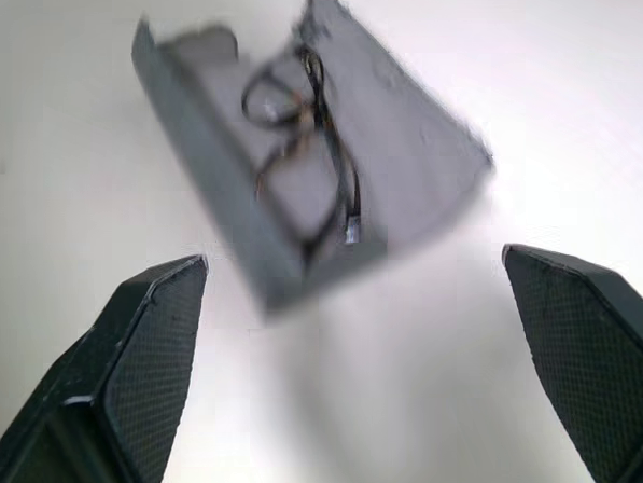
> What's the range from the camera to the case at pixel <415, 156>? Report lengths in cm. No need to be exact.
21
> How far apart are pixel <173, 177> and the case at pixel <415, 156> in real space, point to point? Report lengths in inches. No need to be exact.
5
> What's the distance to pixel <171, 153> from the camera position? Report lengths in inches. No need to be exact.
8
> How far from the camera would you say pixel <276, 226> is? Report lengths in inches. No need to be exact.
6
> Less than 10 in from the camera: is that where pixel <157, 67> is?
Yes
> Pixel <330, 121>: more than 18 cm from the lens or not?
Yes
